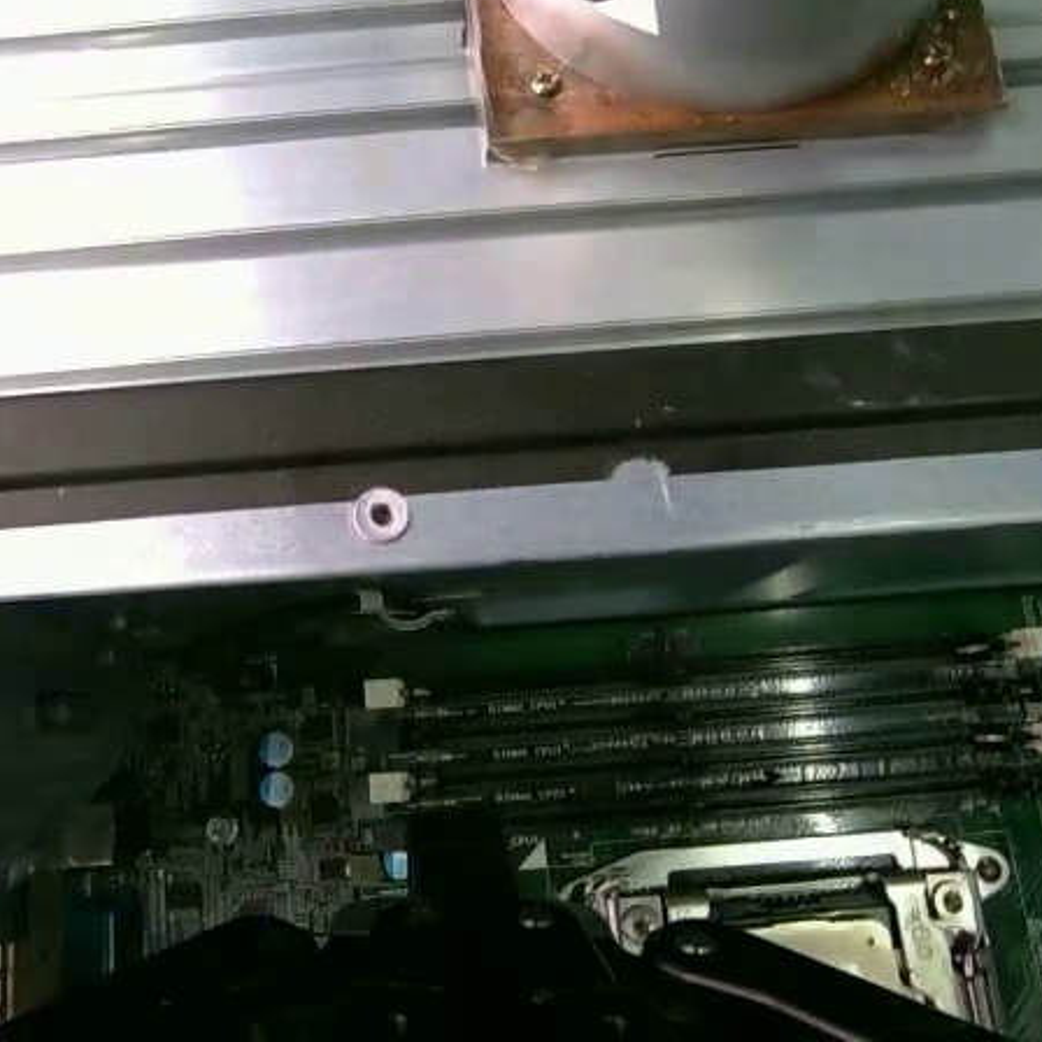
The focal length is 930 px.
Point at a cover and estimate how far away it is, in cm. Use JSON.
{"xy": [931, 871], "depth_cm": 20.5}
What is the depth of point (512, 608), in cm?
22.3
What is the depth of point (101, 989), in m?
0.095
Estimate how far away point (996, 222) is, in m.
0.274
